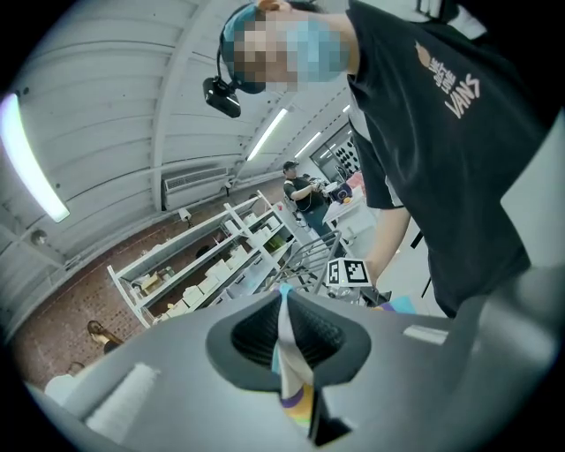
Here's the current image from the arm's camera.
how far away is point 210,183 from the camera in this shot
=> 7.8 ft.
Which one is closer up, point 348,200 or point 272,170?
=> Point 348,200.
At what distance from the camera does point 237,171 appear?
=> 10.2 ft.
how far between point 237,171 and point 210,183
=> 3.1 ft.
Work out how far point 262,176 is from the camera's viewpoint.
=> 12.8 ft.
